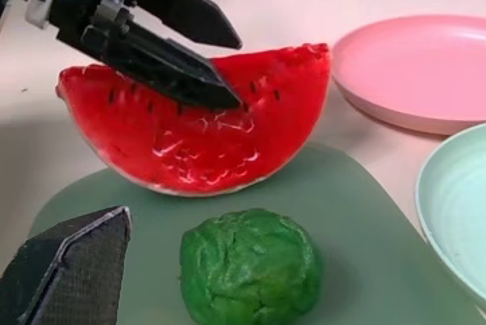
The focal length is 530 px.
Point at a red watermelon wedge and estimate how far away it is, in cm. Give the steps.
Pixel: (175, 149)
Opposite edges: (84, 136), (320, 114)
Span in the image = √((320 − 84)² + (136 − 114)²) = 237 px
Physical span ≈ 13.7 cm
Depth = focal length × physical span ÷ span in the image = 530 × 13.7 ÷ 237 = 30.6 cm
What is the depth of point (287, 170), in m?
0.337
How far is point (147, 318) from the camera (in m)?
0.242
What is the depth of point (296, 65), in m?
0.310
